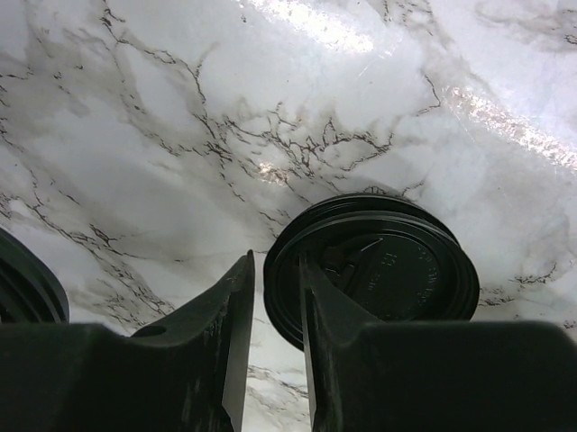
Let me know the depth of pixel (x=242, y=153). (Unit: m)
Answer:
About 0.176 m
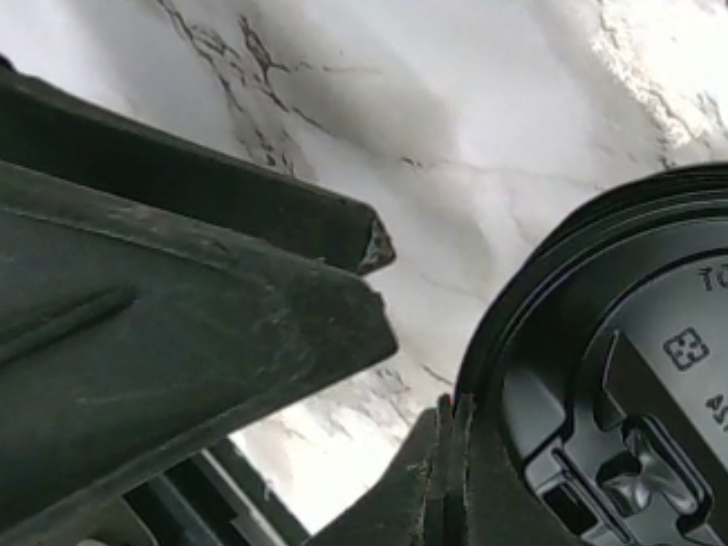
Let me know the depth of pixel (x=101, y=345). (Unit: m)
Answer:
About 0.124 m
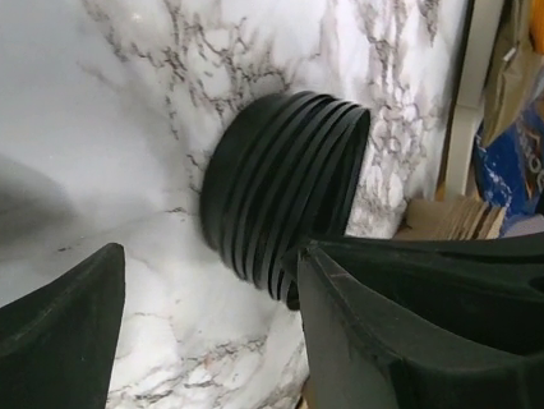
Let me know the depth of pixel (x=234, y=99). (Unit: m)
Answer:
About 0.201 m
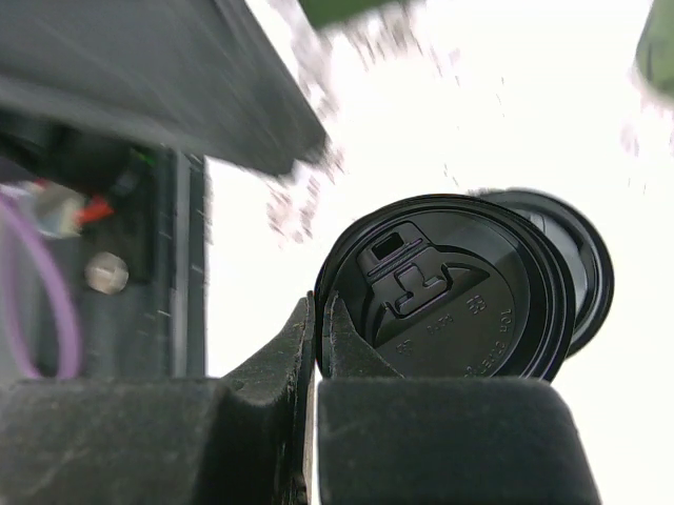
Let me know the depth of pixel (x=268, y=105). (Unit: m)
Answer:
About 0.066 m
